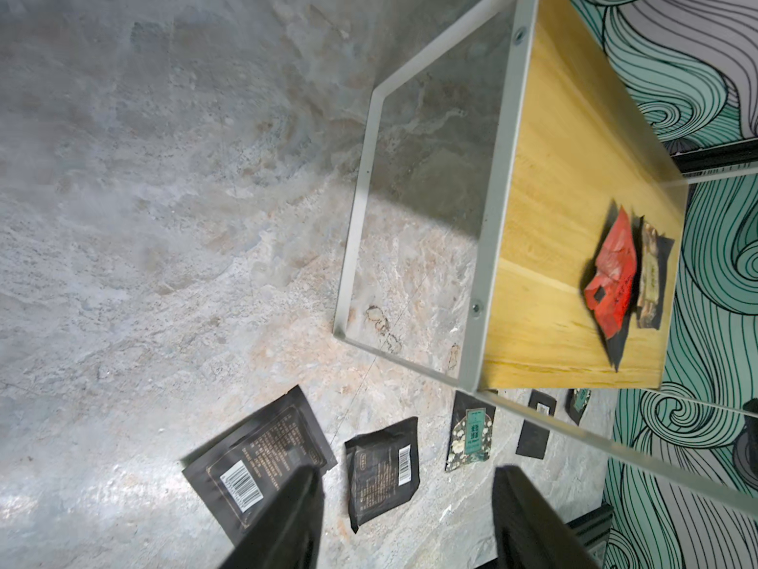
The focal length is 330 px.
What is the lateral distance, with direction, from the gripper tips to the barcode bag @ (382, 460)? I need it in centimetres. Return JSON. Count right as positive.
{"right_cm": -2.4}
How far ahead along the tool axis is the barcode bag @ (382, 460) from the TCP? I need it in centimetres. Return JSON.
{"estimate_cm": 15.6}
